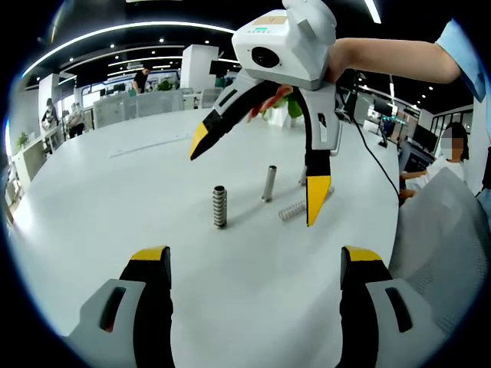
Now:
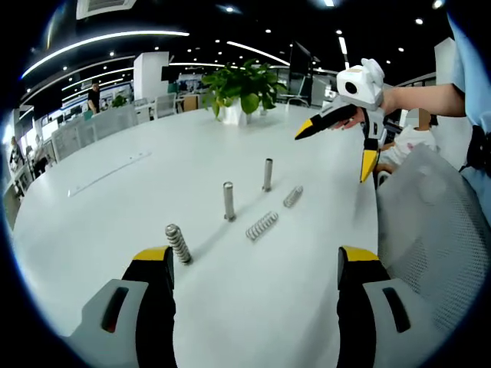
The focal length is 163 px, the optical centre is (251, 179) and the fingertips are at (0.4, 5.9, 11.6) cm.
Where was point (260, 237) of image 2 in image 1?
[290, 220]
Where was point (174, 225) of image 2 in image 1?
[222, 187]
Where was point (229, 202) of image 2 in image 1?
[269, 185]
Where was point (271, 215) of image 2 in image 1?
[304, 203]
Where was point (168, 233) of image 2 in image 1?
[215, 192]
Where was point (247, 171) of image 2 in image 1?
[286, 166]
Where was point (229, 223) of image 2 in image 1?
[265, 203]
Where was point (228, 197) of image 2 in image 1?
[270, 179]
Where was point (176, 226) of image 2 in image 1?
[223, 188]
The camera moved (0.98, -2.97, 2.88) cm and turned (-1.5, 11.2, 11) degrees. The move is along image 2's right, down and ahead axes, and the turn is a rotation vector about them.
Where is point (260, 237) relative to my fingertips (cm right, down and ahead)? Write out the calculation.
Match in image 1: (290, 220)
Lens distortion: small
Without the rotation = (290, 220) rotated by (1.5, -11.2, -11) degrees = (264, 209)
Parallax in y = 209 − 237 = -28 px
Pixels from centre = 209 − 179 = 30 px
Depth = (focal length × move down − pixels from centre × move ahead) / parallax = (163 × (-2.97) − 30 × 2.88) / (-28) = (-484.11 − 86.4) / (-28) = -570.51 / (-28) = 20.4 cm
Right of the camera ≈ 1.1 cm
Down from the camera ≈ 7.7 cm
From the fingertips = (right, down, depth) − fingertips = (1.1, 7.7, 20.4) − (0.4, 5.9, 11.6) = (0.7, 1.8, 8.8) cm
Between the fingers? no
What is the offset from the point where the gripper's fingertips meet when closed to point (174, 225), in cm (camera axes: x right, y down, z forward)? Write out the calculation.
Match in image 1: (222, 187)
Lens distortion: too large to triangulate
Depth by eye ≈ 13.4 cm
Right of the camera ≈ -7.1 cm
Down from the camera ≈ 4.2 cm
From the fingertips = (right, down, depth) − fingertips = (-7.1, 4.2, 13.4) − (0.4, 5.9, 11.6) = (-7.5, -1.7, 1.8) cm
Between the fingers? no
